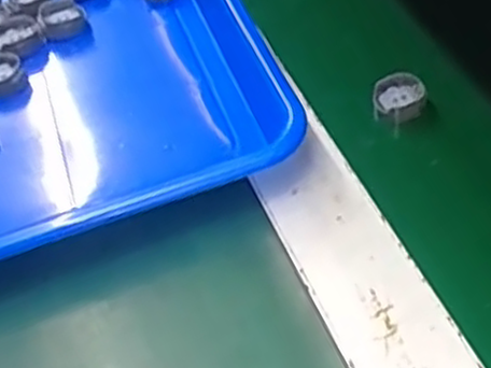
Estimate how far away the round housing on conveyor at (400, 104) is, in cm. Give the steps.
Edges: (396, 72), (396, 135)
Actual size ≈ 3.5 cm
Apparent size = 135 - 72 = 63 px
Focal length ≈ 780 px
Depth = focal length × actual size / apparent size = 780 × 3.5 / 63 = 43.3 cm
